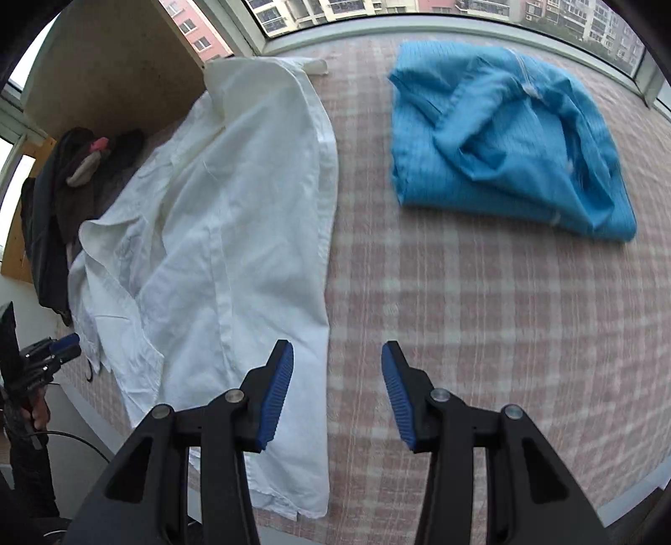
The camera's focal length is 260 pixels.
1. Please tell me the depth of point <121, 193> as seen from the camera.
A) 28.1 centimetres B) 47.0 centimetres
A)
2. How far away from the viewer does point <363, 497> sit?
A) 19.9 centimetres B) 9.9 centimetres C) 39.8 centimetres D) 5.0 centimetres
A)
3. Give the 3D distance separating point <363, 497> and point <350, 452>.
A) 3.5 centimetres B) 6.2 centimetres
B)
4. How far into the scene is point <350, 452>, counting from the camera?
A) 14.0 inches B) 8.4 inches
B)
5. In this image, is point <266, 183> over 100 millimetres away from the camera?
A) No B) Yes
B)
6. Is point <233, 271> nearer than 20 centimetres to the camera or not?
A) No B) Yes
A)
